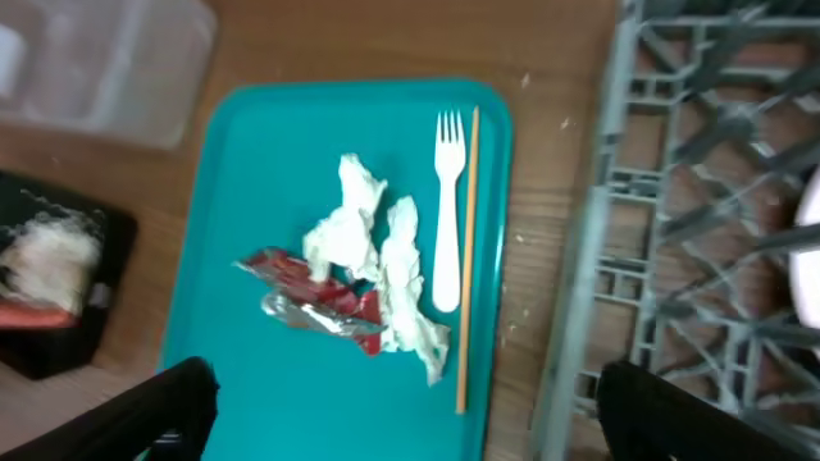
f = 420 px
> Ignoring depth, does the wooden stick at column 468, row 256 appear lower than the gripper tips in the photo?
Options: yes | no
no
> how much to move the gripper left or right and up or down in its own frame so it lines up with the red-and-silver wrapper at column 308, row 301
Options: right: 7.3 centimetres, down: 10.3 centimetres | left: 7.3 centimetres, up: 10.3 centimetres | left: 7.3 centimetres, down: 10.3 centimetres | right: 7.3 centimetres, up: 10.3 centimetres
left: 7.3 centimetres, down: 10.3 centimetres
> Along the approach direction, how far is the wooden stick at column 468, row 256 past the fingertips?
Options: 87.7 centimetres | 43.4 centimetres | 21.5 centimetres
21.5 centimetres
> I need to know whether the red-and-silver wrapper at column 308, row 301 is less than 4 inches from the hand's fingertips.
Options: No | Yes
No
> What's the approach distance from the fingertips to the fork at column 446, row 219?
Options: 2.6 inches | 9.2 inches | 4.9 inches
9.2 inches
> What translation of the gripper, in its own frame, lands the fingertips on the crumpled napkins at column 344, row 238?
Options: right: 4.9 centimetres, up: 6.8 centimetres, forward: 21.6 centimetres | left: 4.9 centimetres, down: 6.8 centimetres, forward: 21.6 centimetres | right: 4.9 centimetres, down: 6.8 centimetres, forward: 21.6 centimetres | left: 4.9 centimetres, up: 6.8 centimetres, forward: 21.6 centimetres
left: 4.9 centimetres, down: 6.8 centimetres, forward: 21.6 centimetres
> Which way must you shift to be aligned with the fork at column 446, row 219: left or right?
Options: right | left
right
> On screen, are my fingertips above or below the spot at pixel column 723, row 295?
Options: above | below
below
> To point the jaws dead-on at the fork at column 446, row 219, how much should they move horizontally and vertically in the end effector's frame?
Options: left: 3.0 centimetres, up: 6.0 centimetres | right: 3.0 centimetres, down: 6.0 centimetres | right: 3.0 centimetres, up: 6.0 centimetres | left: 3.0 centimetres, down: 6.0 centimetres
right: 3.0 centimetres, down: 6.0 centimetres
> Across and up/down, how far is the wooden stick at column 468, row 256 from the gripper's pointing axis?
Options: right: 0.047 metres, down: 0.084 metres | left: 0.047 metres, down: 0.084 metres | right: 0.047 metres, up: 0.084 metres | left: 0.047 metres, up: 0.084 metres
right: 0.047 metres, down: 0.084 metres
